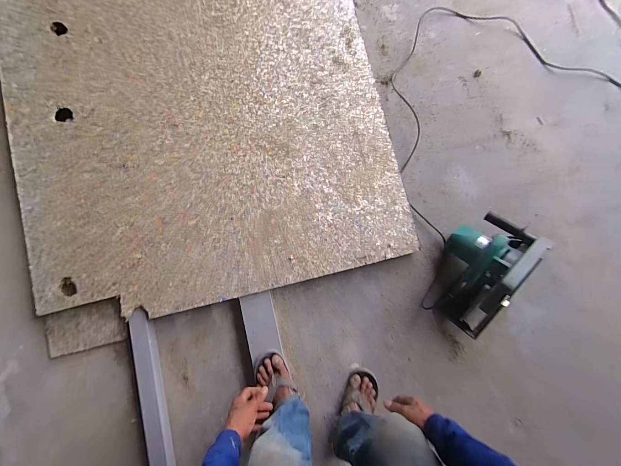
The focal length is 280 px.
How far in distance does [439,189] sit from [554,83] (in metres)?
0.623

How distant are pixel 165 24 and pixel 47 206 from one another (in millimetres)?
686

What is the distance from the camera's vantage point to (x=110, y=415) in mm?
871

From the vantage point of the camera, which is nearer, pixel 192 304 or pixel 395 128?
pixel 192 304

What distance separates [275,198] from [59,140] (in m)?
0.679

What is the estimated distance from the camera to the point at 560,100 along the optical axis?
1.109 m

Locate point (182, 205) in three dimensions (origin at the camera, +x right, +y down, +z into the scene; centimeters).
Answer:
(-40.4, -8.6, 87.4)

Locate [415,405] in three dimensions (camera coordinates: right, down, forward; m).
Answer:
(0.223, 0.365, 0.589)

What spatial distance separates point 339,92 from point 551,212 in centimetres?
92.2

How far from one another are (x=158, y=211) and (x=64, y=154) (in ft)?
1.081

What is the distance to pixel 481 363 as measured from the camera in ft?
3.276

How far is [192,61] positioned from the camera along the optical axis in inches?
35.86

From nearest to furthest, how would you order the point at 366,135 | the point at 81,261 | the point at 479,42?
the point at 81,261 → the point at 366,135 → the point at 479,42

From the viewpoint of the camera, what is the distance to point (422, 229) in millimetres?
1014

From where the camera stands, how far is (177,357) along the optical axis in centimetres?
89.2

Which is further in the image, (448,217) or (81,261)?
(448,217)

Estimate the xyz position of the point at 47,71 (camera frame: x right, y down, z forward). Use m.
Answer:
(-0.818, -0.501, 0.862)

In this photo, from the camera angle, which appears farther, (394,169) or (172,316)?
(394,169)

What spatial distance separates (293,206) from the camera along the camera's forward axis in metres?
0.930

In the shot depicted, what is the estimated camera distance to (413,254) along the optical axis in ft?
3.313

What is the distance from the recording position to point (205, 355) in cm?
90.2

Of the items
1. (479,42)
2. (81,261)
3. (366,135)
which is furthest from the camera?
(479,42)

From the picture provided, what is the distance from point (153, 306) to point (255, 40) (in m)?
0.936
